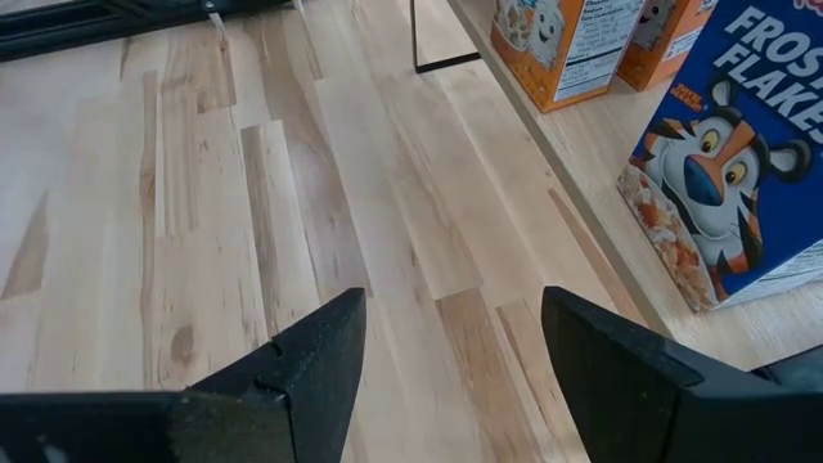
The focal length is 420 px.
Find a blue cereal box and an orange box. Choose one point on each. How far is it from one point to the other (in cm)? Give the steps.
Blue cereal box: at (722, 180), depth ≈ 14.3 cm
Orange box: at (558, 37), depth ≈ 19.9 cm
Difference in the image plane ≈ 8.4 cm
Depth difference = 19.9 − 14.3 = 5.6 cm
Distance = √(difference in the image plane² + depth difference²) = √(8.4² + 5.6²) = 10.1 cm
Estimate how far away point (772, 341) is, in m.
0.166
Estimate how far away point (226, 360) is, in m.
0.317
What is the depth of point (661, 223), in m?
0.178
